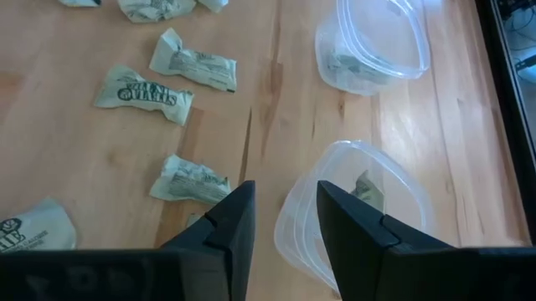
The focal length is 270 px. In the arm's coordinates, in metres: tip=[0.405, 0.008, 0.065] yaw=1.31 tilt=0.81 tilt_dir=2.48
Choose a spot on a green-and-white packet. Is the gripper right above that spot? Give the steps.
Green-and-white packet: pixel (188, 181)
Spot straight below the gripper: (237, 217)
Gap right in the picture ≈ -0.034 m
Gap up in the picture ≈ 0.018 m
Picture right, in the arm's axes = (cos(yaw), sin(yaw)) = (cos(1.31), sin(1.31)) = (0.258, 0.966)
Picture up, in the arm's axes = (-sin(yaw), cos(yaw)) = (-0.966, 0.258)
Move = gap right × picture right + gap up × picture up = -0.034 × (0.258, 0.966) + 0.018 × (-0.966, 0.258) = (-0.026, -0.028) m
New position = tip + move = (0.405, 0.008) + (-0.026, -0.028) = (0.379, -0.020) m
Distance to move = √((-0.026)² + (-0.028)²) = 0.038 m
Lined up (within 0.02 m)? 0.038 ≥ 0.02, so no
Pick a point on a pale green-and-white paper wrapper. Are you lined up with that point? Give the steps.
Pale green-and-white paper wrapper: pixel (39, 230)
Spot straight below the gripper: (237, 217)
Gap right in the picture ≈ -0.099 m
Gap up in the picture ≈ -0.013 m
Picture right, in the arm's axes = (cos(yaw), sin(yaw)) = (cos(1.31), sin(1.31)) = (0.258, 0.966)
Picture up, in the arm's axes = (-sin(yaw), cos(yaw)) = (-0.966, 0.258)
Move = gap right × picture right + gap up × picture up = -0.099 × (0.258, 0.966) + (-0.013) × (-0.966, 0.258) = (-0.013, -0.099) m
New position = tip + move = (0.405, 0.008) + (-0.013, -0.099) = (0.392, -0.091) m
Distance to move = √((-0.013)² + (-0.099)²) = 0.100 m
Lined up (within 0.02 m)? 0.100 ≥ 0.02, so no
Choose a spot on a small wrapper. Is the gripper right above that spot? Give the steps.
Small wrapper: pixel (367, 192)
Spot straight below the gripper: (237, 217)
Gap right in the picture ≈ 0.078 m
Gap up in the picture ≈ 0.016 m
Picture right, in the arm's axes = (cos(yaw), sin(yaw)) = (cos(1.31), sin(1.31)) = (0.258, 0.966)
Picture up, in the arm's axes = (-sin(yaw), cos(yaw)) = (-0.966, 0.258)
Move = gap right × picture right + gap up × picture up = 0.078 × (0.258, 0.966) + 0.016 × (-0.966, 0.258) = (0.005, 0.079) m
New position = tip + move = (0.405, 0.008) + (0.005, 0.079) = (0.410, 0.087) m
Distance to move = √(0.005² + 0.079²) = 0.079 m
Lined up (within 0.02 m)? 0.079 ≥ 0.02, so no
